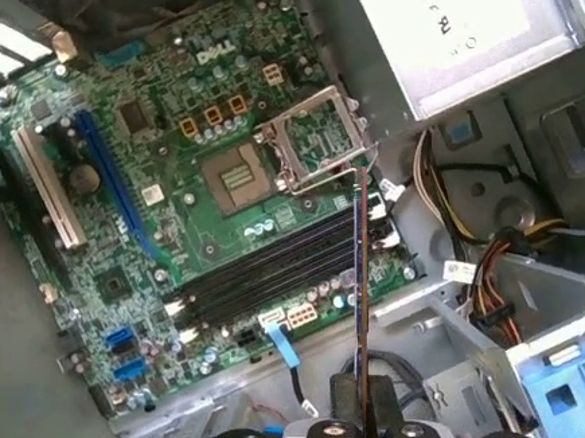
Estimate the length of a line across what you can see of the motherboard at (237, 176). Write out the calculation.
Actual size: about 24.9 cm
Edge pixels: (30, 266), (362, 123)
Size in the image = sqrt((362 - 30)^2 + (266 - 123)^2) = 361 px
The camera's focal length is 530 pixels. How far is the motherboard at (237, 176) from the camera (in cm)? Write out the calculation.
Depth = focal length * actual size / size in the image = 530 * 24.9 / 361 = 36.6 cm
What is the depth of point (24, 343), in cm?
33.3
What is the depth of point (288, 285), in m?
0.365
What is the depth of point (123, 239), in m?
0.367
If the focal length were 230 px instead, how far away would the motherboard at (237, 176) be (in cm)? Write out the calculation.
Depth = focal length * actual size / size in the image = 230 * 24.9 / 361 = 15.9 cm
